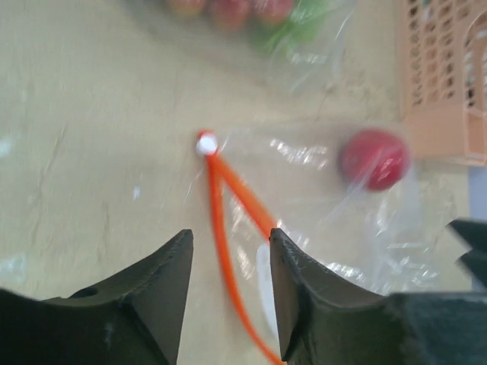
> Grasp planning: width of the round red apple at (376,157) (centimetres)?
7.2
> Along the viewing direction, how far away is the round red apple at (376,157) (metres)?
0.317
